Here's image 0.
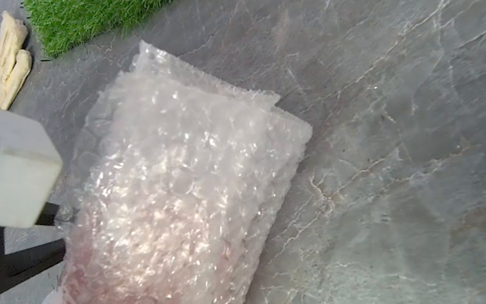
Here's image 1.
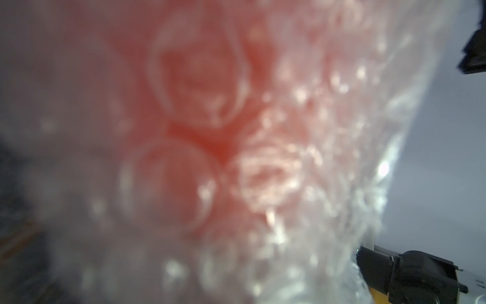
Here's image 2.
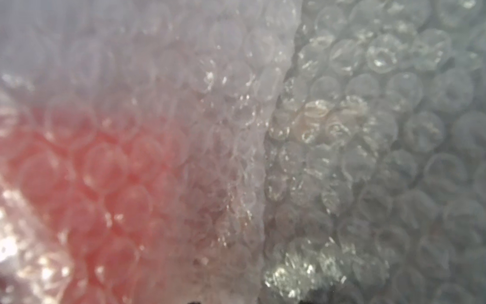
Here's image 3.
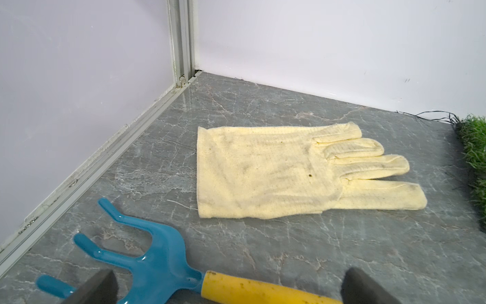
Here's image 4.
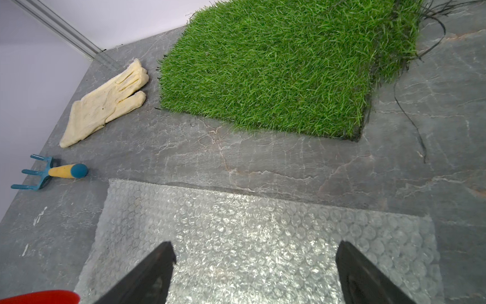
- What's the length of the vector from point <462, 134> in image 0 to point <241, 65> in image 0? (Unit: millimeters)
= 141
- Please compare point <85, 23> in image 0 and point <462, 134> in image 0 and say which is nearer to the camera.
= point <462, 134> in image 0
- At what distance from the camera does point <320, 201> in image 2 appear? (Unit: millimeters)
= 90
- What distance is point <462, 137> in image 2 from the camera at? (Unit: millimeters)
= 72
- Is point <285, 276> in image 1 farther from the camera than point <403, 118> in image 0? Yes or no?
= No.
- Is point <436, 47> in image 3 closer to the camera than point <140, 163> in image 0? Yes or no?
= No.
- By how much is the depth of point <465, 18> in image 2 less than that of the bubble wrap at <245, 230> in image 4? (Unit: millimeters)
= 134
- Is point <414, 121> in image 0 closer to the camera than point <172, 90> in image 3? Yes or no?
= Yes.
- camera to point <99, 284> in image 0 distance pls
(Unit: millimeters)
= 183
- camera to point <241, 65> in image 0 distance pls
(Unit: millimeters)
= 233
